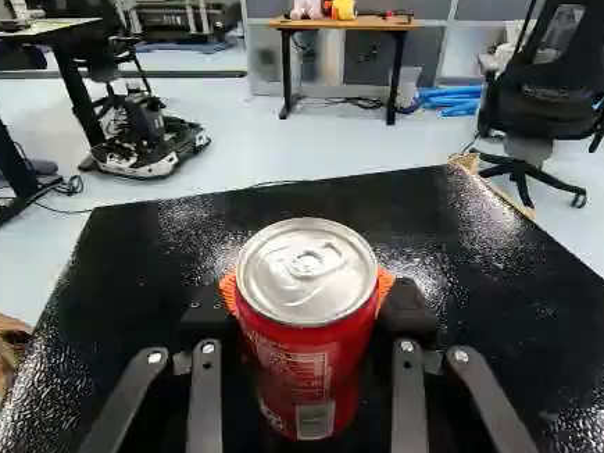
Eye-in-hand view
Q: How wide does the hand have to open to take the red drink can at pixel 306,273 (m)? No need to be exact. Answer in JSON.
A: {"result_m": 0.05}
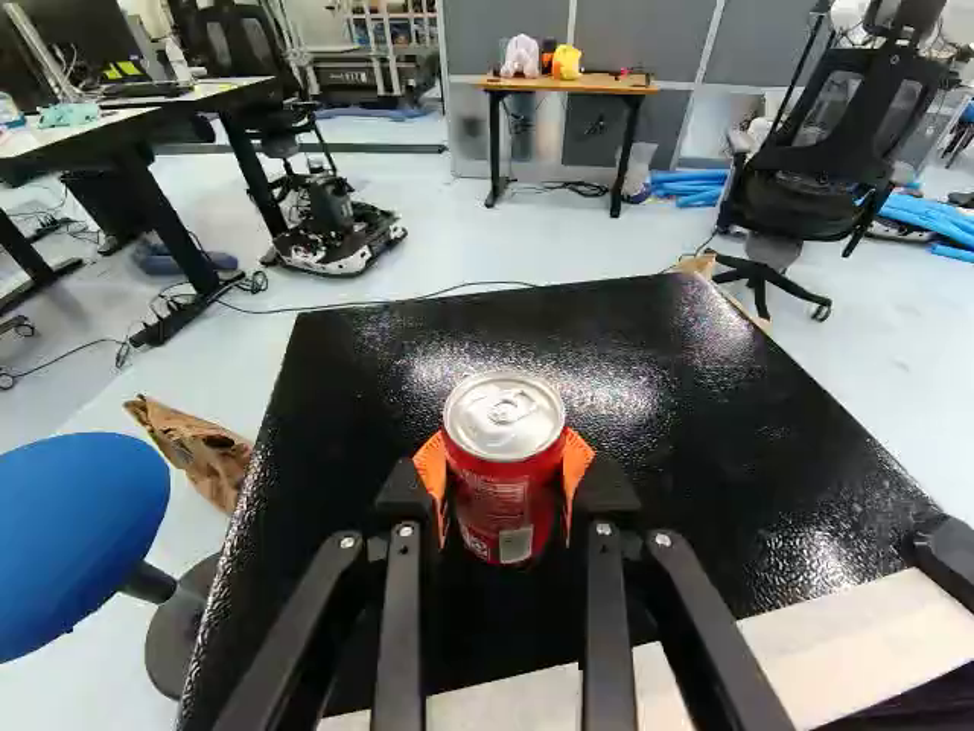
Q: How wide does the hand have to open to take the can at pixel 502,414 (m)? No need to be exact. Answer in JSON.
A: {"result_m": 0.05}
